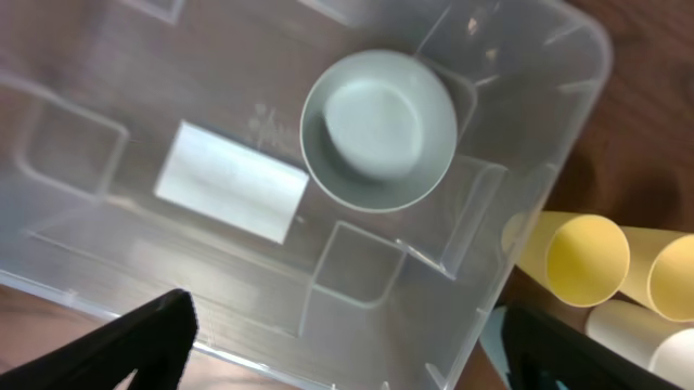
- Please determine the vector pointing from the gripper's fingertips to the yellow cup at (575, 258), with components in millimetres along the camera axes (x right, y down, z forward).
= [207, 23, 217]
